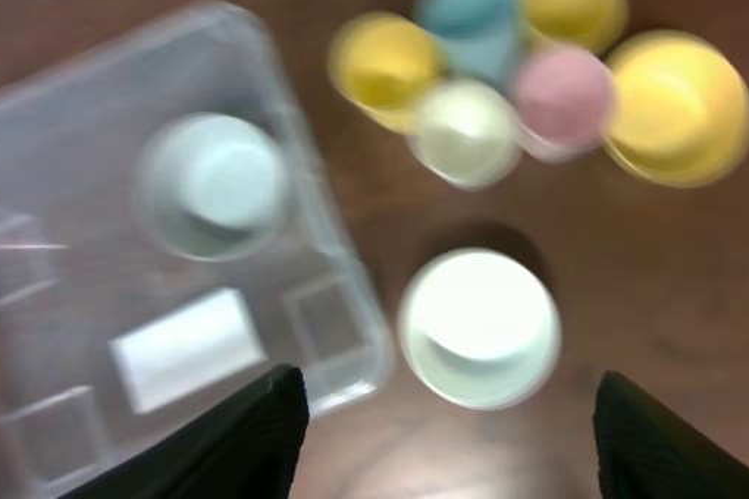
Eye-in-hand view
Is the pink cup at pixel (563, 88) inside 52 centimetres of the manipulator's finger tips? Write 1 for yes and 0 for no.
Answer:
1
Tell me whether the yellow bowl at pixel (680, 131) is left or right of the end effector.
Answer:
right
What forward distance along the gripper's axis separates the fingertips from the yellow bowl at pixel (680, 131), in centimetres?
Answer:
~35.1 centimetres
